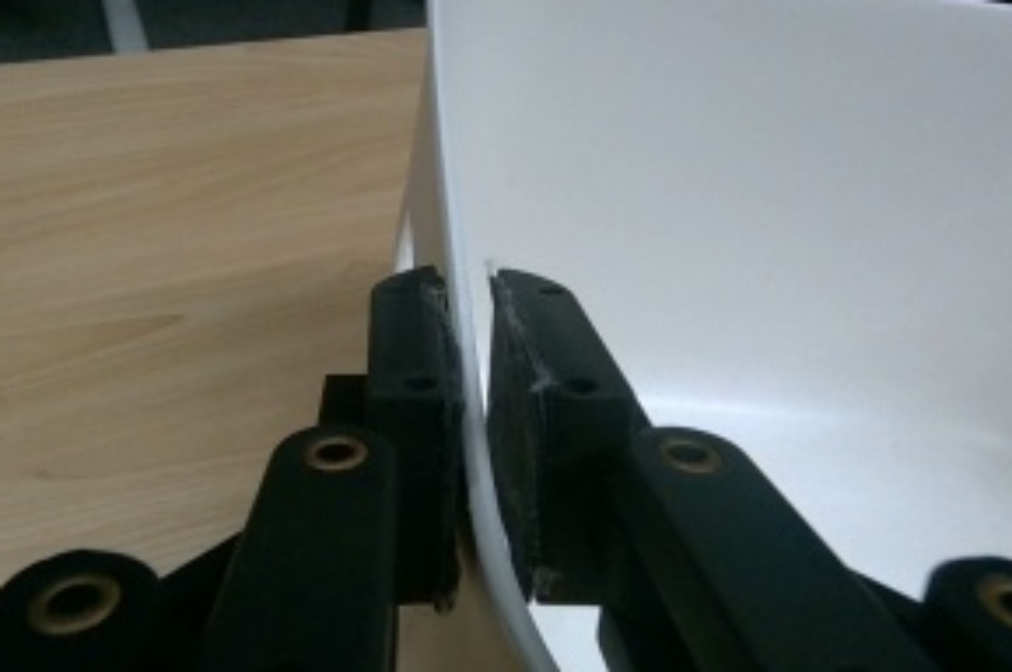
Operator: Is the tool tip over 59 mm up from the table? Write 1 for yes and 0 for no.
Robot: 1
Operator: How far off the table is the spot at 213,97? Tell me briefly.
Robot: Its height is 0 mm.
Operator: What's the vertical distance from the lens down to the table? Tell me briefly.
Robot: It's 209 mm up.
